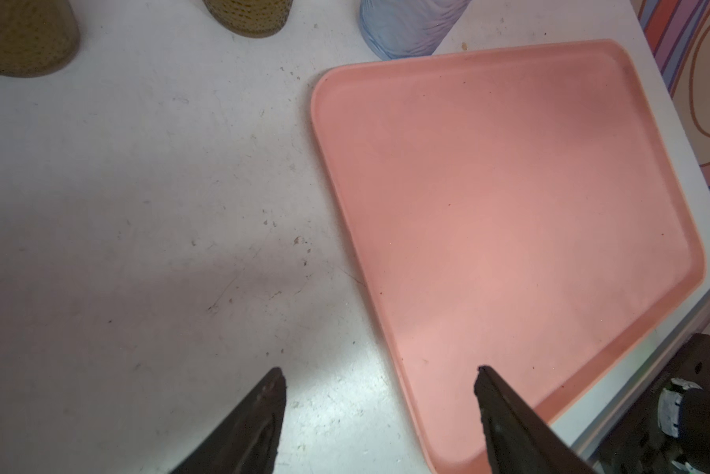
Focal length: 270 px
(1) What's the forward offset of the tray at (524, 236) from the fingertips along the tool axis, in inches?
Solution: 5.3in.
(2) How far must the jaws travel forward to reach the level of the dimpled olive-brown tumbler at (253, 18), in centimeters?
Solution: Close to 13.2cm.
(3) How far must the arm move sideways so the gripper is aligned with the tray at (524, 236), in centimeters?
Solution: Approximately 12.1cm to the right.
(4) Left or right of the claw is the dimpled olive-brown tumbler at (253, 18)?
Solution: Left, that's it.
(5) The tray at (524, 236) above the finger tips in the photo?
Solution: Yes.
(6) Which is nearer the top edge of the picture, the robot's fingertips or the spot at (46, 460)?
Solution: The robot's fingertips are closer to the top edge than the spot at (46, 460).
